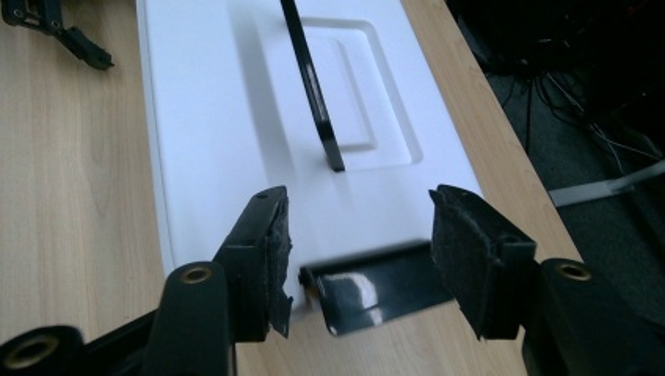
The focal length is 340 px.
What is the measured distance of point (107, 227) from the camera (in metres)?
0.270

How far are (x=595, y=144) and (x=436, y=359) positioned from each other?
1641 mm

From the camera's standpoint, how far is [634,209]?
1415mm

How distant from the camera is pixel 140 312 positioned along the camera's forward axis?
0.835 ft

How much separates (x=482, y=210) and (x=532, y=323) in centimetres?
2.7

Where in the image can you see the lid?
(204, 118)

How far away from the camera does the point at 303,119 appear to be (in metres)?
0.223

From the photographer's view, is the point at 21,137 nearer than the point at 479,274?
No

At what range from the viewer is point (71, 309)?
243 mm

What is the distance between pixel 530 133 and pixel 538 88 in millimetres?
279

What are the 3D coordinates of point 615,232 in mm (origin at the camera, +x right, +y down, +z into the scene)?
(1121, 172, 1330)

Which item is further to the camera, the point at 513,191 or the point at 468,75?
the point at 468,75

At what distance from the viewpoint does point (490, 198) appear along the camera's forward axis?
39.8 cm

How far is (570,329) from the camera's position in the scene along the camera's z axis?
0.178 feet

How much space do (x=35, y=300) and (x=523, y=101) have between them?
1.658 metres

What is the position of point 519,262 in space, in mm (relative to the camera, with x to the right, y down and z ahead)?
(39, 15, 69)

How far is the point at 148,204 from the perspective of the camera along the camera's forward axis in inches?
11.25

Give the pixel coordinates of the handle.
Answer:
[309, 86]

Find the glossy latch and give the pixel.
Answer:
[377, 295]

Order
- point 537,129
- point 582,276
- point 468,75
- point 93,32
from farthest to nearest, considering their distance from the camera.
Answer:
point 537,129
point 468,75
point 93,32
point 582,276
